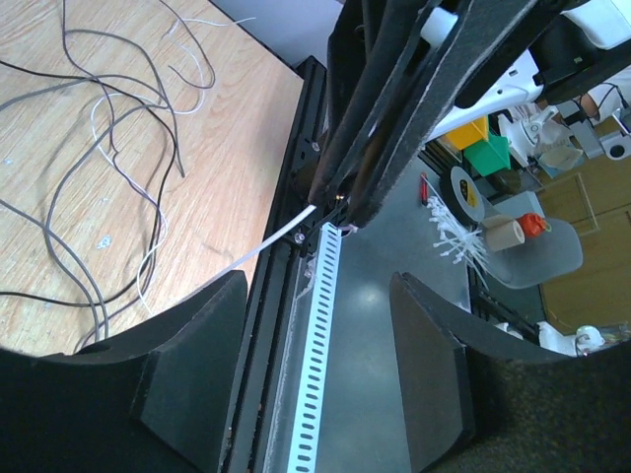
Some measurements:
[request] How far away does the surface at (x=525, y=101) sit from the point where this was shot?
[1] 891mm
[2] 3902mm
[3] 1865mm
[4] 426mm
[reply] [4] 426mm
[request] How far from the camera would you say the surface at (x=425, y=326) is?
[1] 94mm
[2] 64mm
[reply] [1] 94mm
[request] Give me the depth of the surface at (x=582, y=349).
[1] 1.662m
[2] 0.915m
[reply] [2] 0.915m
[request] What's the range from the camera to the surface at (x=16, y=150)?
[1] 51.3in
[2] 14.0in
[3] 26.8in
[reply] [2] 14.0in
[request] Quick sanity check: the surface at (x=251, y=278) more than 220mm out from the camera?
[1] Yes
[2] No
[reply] [1] Yes
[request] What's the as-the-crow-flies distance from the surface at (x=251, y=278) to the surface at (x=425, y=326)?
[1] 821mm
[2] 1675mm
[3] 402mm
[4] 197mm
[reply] [3] 402mm
